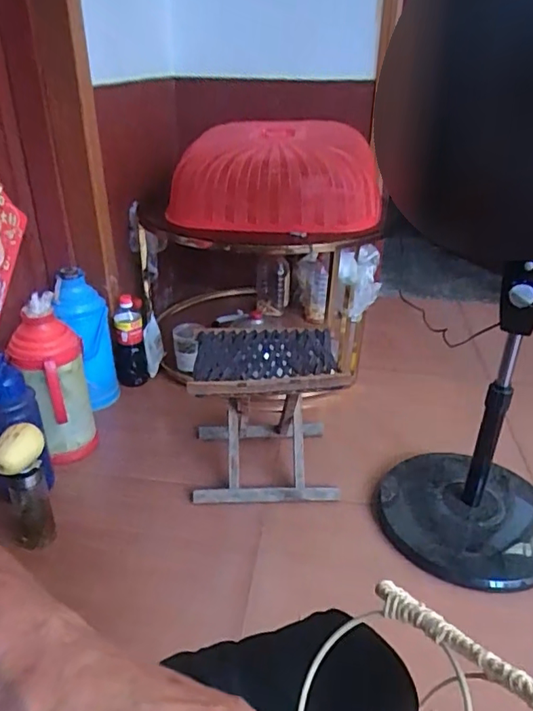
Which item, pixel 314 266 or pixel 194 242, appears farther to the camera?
pixel 314 266

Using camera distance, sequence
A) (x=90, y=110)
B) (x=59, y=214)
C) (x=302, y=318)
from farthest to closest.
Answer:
(x=302, y=318) > (x=59, y=214) > (x=90, y=110)

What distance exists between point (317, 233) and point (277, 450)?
0.526 m

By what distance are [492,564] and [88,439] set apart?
3.000 feet

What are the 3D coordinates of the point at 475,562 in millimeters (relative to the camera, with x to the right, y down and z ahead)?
(418, 414, 1079)

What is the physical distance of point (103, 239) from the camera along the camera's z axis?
4.390ft

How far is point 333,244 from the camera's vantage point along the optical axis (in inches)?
50.53

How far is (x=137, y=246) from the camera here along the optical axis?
1.462 meters

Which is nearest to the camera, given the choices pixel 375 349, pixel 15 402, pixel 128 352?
pixel 15 402

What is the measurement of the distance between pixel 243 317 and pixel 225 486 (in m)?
0.530

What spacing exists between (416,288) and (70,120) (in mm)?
1584

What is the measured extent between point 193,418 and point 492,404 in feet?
2.370

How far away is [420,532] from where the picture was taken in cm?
112.3

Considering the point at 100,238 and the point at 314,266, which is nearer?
the point at 100,238

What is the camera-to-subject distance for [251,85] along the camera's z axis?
1.409 meters

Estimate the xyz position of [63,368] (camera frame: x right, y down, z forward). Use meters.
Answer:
(-0.426, 0.026, 1.131)

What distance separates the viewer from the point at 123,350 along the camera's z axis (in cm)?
144.6

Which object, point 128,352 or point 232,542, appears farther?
point 128,352

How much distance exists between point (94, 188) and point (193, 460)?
0.678 meters

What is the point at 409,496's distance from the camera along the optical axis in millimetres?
1189

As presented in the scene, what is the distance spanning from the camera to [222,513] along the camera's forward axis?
112.7 cm

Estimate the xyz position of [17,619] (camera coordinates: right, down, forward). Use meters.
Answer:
(-0.103, 0.109, 0.222)

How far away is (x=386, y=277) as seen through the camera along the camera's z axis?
89.55 inches
